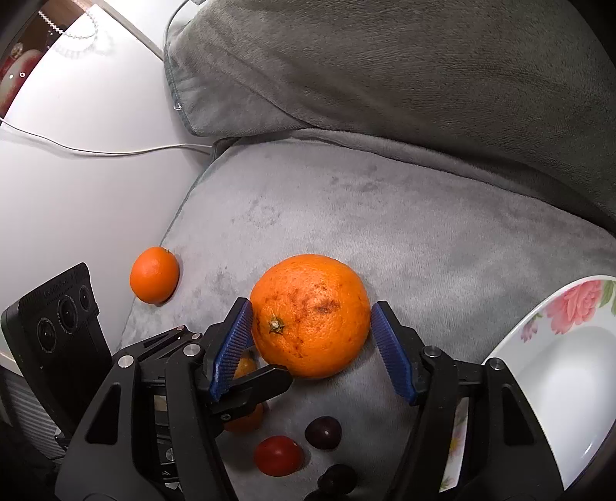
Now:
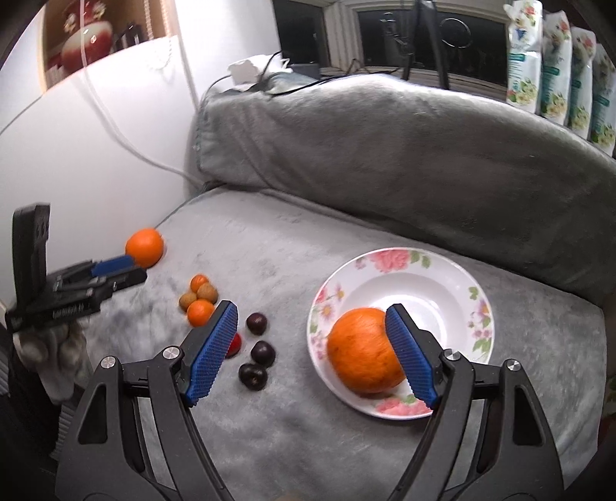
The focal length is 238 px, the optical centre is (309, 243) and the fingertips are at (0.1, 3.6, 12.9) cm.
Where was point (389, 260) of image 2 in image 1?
[573, 307]
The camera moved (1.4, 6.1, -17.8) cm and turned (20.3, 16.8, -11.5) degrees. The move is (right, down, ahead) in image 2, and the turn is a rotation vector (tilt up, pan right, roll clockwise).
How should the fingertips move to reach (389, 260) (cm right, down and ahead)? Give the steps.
Match in image 1: (573, 307)
Lens distortion: too large to triangulate
Depth by eye ≈ 25.2 cm
Right of the camera ≈ 8.8 cm
Down from the camera ≈ 1.9 cm
From the fingertips = (right, down, depth) - fingertips = (8.8, 1.9, 25.2) - (0.1, 3.6, 12.9) = (8.7, -1.7, 12.3) cm
Between the fingers? no
